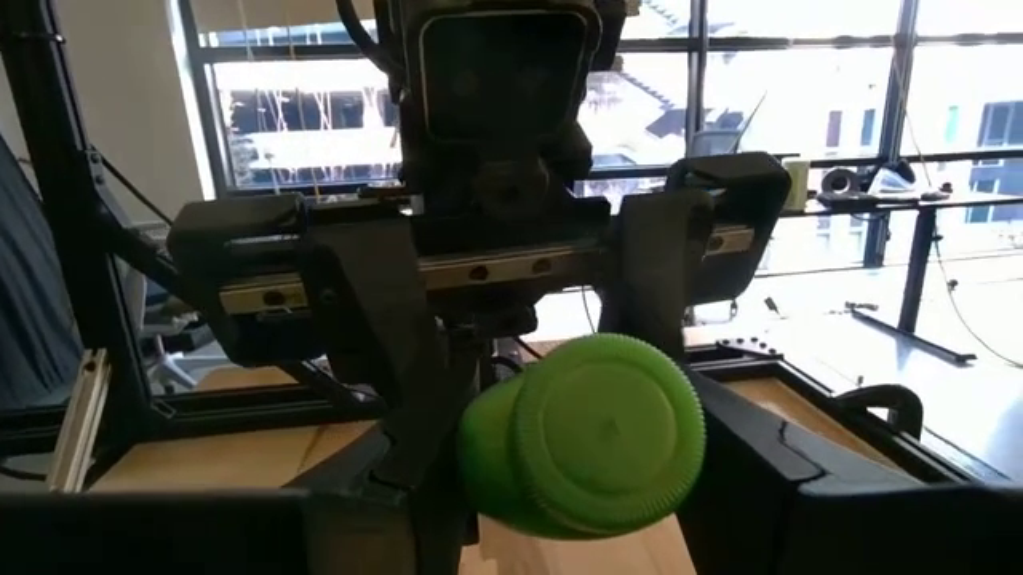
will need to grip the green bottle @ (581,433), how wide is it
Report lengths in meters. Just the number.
0.025
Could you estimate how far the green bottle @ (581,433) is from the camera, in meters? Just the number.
0.067
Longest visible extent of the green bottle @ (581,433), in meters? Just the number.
0.036
